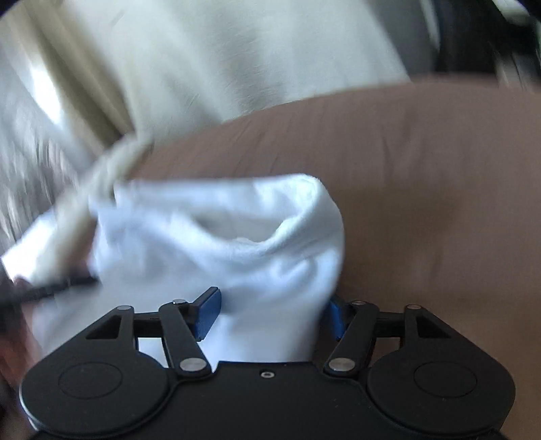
### Point (408, 153) or point (363, 341), which one's closer?
Of point (363, 341) and point (408, 153), the lower depth value goes to point (363, 341).

### What's the depth to point (238, 53)? Round it.
Looking through the camera, point (238, 53) is about 21 inches away.

### Camera-wise, point (329, 123) or point (267, 49), which is closer?
Between point (329, 123) and point (267, 49), the lens is nearest to point (329, 123).

### From the camera, how far is point (370, 312)? Round it.
The camera's distance to point (370, 312) comes out to 3 inches.

### Please compute the straight-line distance between point (238, 53) and point (363, 341). Round it.
From point (238, 53) to point (363, 341) it is 27 inches.

### Distance from point (329, 123) to point (408, 153)? Round it.
Measured point to point, point (408, 153) and point (329, 123) are 5 inches apart.

